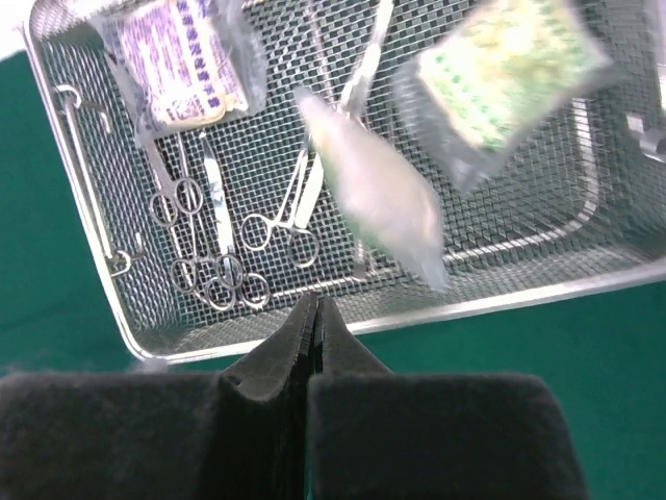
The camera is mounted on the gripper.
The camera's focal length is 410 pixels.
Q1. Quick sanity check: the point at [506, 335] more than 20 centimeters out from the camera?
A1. Yes.

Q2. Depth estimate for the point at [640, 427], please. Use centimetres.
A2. 29.4 centimeters.

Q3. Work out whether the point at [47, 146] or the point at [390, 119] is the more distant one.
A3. The point at [47, 146].

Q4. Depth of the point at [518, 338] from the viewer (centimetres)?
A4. 29.7 centimeters.

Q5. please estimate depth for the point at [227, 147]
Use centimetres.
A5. 30.5 centimeters.

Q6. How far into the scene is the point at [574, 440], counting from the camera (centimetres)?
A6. 30.4 centimeters.

